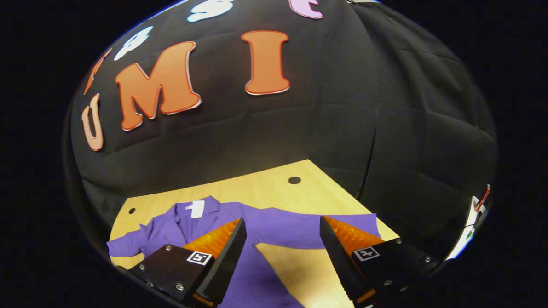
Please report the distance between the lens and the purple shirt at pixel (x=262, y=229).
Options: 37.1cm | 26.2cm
37.1cm
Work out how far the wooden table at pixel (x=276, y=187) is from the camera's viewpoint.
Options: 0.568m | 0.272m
0.568m
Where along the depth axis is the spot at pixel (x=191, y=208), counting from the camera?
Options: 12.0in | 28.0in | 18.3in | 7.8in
18.3in
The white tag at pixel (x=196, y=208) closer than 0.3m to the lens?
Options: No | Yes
No
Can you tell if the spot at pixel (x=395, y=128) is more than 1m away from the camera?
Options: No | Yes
No
